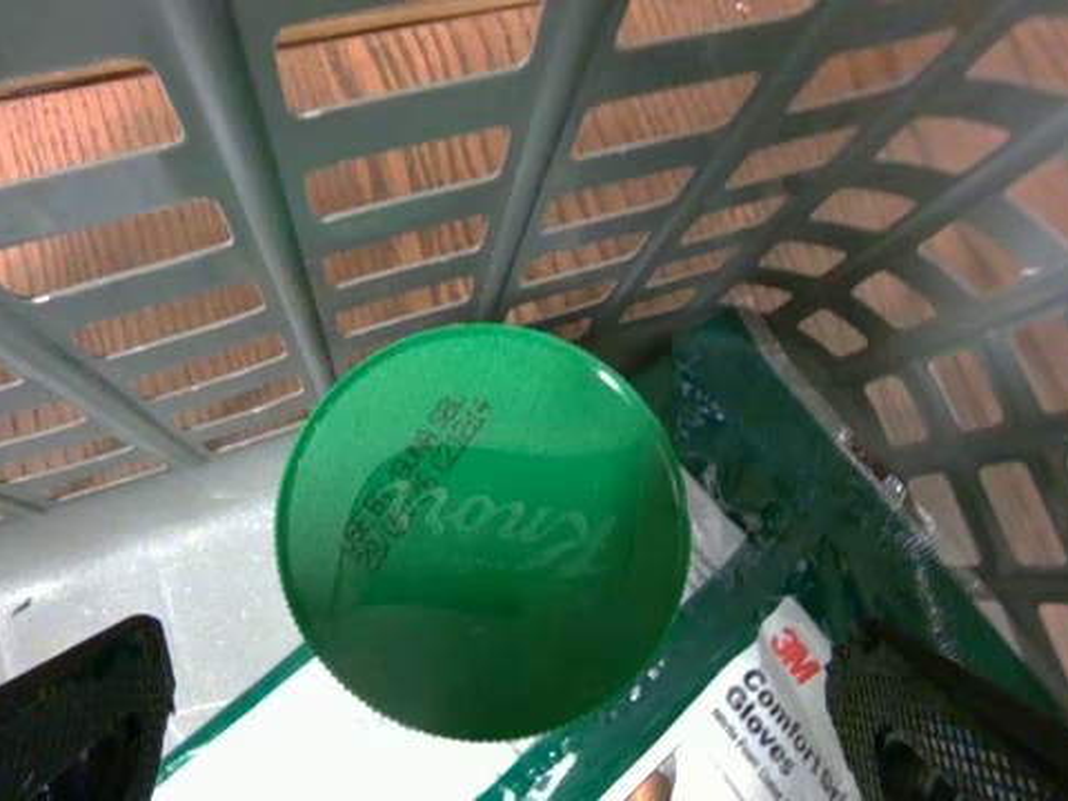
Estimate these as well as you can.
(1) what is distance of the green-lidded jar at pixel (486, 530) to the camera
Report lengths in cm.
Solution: 11.4
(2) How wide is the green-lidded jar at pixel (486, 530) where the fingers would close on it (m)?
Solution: 0.064
